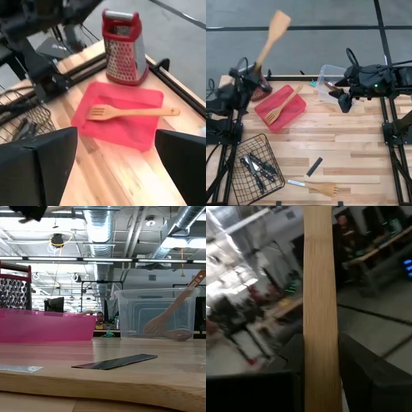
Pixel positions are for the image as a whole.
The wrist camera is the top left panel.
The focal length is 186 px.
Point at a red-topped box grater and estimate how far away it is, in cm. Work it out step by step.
Pixel: (122, 48)
Endpoints: (105, 49), (143, 45)
Apparent size = sqrt((143 - 105)^2 + (49 - 45)^2) = 38 px
Actual size ≈ 12.5 cm
Distance from the camera = focal length * actual size / apparent size = 186 * 12.5 / 38 = 61.2 cm
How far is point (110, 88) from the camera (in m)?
0.66
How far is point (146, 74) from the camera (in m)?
0.70
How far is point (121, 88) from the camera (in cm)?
63.9
